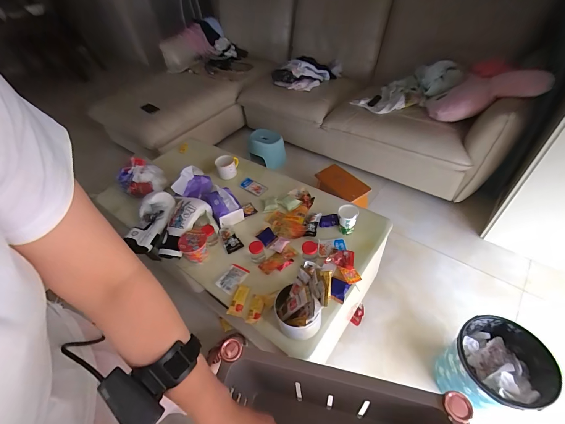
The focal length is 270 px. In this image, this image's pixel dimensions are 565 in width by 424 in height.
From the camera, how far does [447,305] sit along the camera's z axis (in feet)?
3.77

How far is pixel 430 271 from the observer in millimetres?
1250

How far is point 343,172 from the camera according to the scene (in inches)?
58.61

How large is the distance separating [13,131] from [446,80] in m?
1.61

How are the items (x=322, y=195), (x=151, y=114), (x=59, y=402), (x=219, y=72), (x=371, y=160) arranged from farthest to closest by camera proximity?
(x=219, y=72) > (x=151, y=114) > (x=371, y=160) > (x=322, y=195) > (x=59, y=402)

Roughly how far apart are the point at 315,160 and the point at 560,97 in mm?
1257

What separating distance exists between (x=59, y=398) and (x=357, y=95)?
1814 millimetres

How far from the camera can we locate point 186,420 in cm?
100.3

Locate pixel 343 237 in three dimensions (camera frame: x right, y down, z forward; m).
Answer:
(0.216, 0.089, 0.965)

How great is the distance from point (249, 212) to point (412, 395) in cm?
85.6

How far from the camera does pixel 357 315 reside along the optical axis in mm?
1151

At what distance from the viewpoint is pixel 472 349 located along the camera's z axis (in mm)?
849

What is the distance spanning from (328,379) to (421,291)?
3.428 ft

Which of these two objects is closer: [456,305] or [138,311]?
[138,311]

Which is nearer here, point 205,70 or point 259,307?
point 259,307

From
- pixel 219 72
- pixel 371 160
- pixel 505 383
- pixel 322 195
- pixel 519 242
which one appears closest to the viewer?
pixel 505 383

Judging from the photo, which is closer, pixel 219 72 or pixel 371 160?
pixel 371 160

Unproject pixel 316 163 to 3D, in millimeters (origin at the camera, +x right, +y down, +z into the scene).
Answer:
(244, -352, 1969)

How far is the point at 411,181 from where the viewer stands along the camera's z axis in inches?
59.50

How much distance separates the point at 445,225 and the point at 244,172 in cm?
108.0

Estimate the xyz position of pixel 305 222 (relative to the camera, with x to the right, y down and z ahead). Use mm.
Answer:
(85, 41, 1019)

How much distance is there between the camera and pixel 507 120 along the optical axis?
1099 millimetres

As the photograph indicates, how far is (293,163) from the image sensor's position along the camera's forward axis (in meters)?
2.08
